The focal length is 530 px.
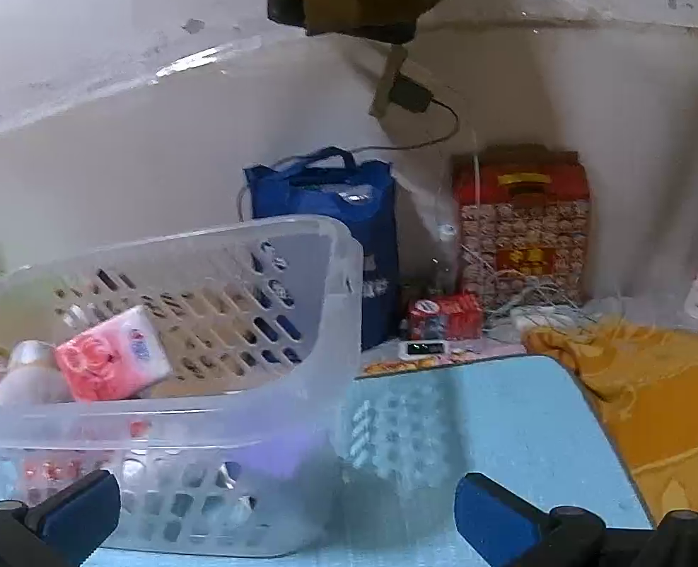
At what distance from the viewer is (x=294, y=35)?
2.779 ft

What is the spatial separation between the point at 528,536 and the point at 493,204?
0.90 meters

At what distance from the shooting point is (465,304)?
1.00m

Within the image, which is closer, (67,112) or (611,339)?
(611,339)

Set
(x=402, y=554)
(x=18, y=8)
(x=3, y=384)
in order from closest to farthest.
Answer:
1. (x=402, y=554)
2. (x=3, y=384)
3. (x=18, y=8)

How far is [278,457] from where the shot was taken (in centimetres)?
21.2

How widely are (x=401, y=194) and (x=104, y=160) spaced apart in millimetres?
576

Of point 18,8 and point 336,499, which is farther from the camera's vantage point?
point 18,8

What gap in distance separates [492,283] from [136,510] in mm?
874

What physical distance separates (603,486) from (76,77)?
102.8 centimetres

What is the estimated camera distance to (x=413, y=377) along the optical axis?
37.5 cm

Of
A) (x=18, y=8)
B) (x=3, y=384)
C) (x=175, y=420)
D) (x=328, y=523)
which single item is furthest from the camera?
(x=18, y=8)

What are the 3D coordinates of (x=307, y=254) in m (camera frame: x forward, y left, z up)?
(0.336, 0.026, 0.019)

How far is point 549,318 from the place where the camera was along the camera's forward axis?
3.213ft

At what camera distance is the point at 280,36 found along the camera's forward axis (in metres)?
0.85

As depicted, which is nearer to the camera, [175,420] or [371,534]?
[175,420]

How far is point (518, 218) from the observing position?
944mm

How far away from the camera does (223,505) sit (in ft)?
0.75

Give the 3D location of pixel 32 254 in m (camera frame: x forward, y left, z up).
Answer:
(1.020, 0.696, 0.083)

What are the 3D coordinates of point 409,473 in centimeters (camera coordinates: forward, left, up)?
(29.7, -3.7, -11.1)

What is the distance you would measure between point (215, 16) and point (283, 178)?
0.32 metres

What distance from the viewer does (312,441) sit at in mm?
220

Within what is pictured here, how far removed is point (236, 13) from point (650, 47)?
0.77 metres
